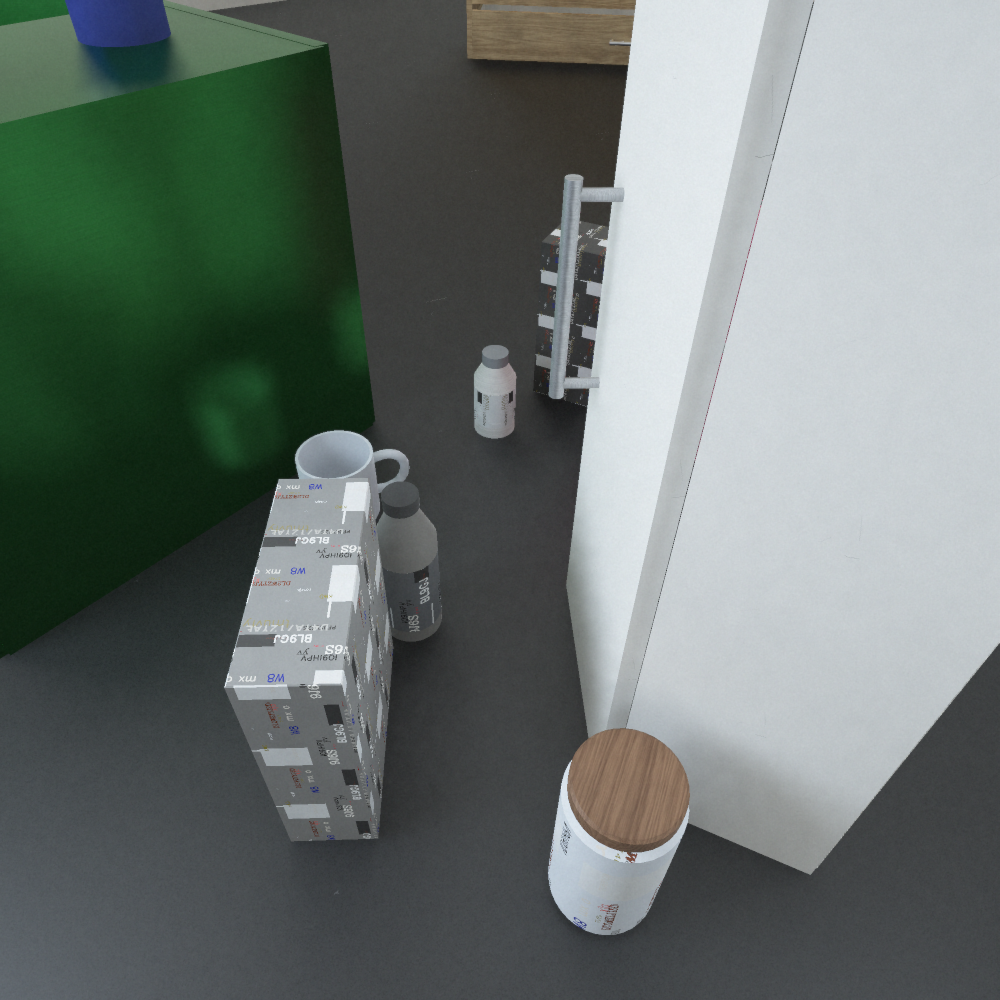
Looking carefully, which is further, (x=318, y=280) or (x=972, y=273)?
(x=318, y=280)

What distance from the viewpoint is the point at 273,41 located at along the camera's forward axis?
0.646m

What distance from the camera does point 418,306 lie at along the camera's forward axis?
112.7 centimetres

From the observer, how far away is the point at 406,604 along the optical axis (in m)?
0.651

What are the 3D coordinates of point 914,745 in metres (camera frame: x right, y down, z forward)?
(0.229, 0.136, 0.415)

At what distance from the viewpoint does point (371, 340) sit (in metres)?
1.057

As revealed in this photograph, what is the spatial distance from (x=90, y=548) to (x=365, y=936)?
41.7 centimetres

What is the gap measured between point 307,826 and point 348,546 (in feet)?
0.706

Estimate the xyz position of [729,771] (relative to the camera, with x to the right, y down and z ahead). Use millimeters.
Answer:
(155, 183, 506)

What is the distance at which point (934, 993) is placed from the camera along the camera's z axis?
49.4 centimetres

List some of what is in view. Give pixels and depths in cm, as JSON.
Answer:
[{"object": "box", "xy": [317, 660], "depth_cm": 42.6}]

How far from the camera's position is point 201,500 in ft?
2.497

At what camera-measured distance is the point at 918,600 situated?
0.351 meters

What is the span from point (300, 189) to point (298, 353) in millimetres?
161

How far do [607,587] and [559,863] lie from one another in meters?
0.182

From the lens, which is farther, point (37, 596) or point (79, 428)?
point (37, 596)

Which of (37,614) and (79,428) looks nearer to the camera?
(79,428)

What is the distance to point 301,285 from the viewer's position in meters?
0.735
